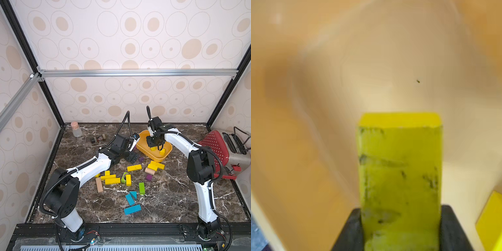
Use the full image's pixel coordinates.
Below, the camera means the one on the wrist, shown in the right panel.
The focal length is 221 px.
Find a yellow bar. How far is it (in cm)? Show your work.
Position in the image: (398, 164)
Edge pixels: (360, 201), (440, 201)
Size in the image = 440 − 360 = 80 px
Real size ≈ 2.8 cm
Depth = focal length × real size / size in the image = 221 × 2.8 / 80 = 7.7 cm
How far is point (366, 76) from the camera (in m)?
0.163
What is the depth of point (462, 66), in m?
0.158
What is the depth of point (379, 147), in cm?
7.5
